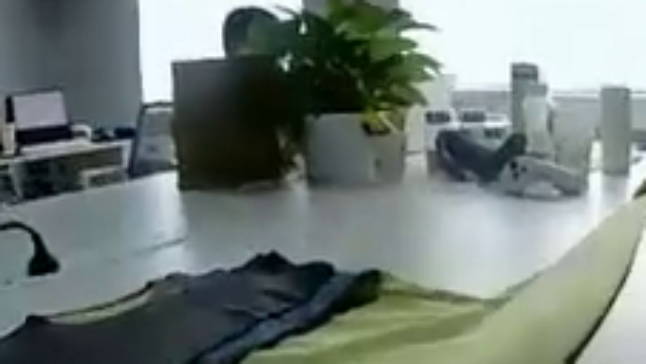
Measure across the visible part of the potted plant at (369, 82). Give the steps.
Real size ≈ 29.2 cm
Edge pixels: (288, 116), (430, 57)
Size in the image = √((430 − 288)² + (116 − 57)²) = 154 px
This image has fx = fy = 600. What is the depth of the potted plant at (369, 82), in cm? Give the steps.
Depth = focal length × real size / size in the image = 600 × 29.2 / 154 = 113.8 cm
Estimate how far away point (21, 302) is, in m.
0.483
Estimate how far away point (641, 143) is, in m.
1.536
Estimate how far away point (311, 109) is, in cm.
110.3
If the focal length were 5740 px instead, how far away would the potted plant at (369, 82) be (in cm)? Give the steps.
Depth = focal length × real size / size in the image = 5740 × 29.2 / 154 = 1088.4 cm
